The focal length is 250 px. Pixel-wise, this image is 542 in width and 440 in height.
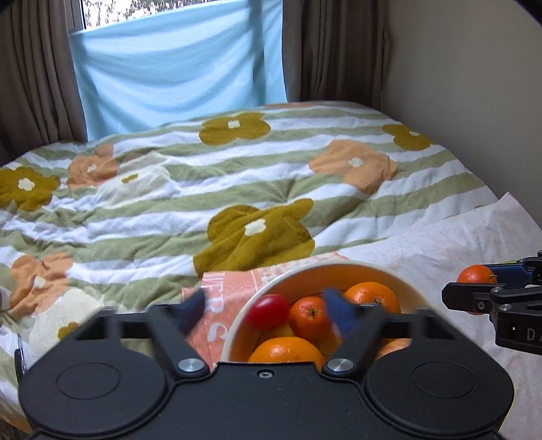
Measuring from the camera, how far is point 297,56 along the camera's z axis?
1043 millimetres

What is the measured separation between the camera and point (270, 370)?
6.3 cm

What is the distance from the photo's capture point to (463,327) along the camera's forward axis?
0.199 metres

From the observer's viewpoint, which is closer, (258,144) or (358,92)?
(258,144)

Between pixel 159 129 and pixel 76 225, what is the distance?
0.517 m

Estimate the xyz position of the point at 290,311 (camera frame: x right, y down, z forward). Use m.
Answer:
(0.021, 0.064, 0.207)

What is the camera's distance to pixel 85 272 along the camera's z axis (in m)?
0.502

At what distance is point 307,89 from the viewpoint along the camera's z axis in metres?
1.220

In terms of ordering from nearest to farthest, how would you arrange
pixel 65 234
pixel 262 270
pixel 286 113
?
pixel 262 270
pixel 65 234
pixel 286 113

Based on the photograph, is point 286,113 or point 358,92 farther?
point 358,92

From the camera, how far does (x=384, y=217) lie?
1.943ft

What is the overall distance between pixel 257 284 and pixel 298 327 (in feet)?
0.268

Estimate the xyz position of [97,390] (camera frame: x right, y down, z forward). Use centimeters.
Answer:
(-4.2, 3.8, 4.3)

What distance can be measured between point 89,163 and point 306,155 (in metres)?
0.830

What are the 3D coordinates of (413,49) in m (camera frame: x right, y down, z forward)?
(0.718, -0.906, 0.816)

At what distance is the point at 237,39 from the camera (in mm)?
1009

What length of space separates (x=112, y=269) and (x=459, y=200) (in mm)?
950

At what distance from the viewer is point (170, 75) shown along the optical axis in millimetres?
1040

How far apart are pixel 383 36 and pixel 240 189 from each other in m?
1.176

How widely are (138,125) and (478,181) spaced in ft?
5.167

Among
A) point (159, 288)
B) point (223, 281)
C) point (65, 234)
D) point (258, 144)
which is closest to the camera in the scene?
point (223, 281)

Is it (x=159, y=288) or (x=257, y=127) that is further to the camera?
(x=257, y=127)

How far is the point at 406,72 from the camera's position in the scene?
0.935 m
